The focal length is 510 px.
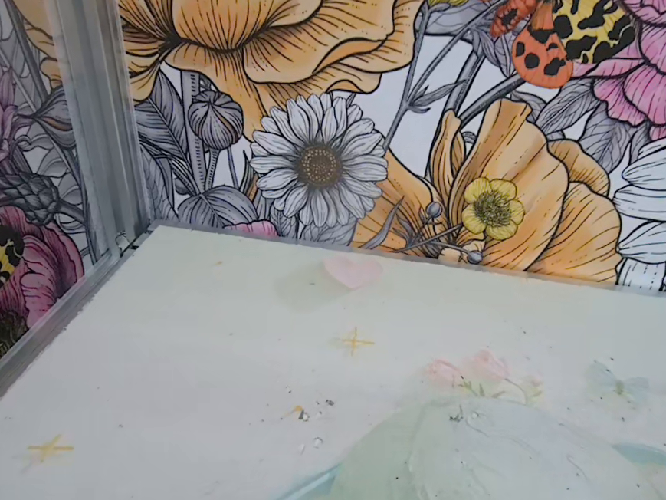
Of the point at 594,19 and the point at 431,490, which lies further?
the point at 594,19

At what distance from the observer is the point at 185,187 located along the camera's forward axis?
54.2 centimetres

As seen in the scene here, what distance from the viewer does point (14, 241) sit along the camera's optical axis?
0.423 m

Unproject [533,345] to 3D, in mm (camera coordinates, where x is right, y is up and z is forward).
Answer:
(156, -69, 381)

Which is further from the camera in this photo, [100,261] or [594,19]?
[100,261]

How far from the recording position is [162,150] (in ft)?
1.736

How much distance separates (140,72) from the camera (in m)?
0.501

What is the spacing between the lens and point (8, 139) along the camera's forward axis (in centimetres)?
41.1

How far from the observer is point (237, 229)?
1.809ft

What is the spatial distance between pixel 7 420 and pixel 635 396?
0.403 m

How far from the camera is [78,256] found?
0.501 metres

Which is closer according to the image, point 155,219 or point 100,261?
point 100,261

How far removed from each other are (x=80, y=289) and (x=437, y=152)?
344 mm

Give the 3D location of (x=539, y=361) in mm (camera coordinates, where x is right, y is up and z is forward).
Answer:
(154, -78, 365)

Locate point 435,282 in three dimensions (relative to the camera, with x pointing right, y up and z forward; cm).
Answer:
(9.2, -2.8, 45.1)

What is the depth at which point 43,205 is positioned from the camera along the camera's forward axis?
0.452 m

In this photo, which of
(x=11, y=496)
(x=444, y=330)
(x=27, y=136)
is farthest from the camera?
(x=27, y=136)

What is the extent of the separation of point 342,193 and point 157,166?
0.605ft

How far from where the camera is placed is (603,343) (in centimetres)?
38.7

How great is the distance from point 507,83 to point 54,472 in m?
0.414

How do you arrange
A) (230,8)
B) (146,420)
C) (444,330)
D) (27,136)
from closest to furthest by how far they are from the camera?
(146,420)
(444,330)
(27,136)
(230,8)

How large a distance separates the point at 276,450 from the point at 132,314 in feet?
0.550

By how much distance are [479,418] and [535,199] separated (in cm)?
23.5
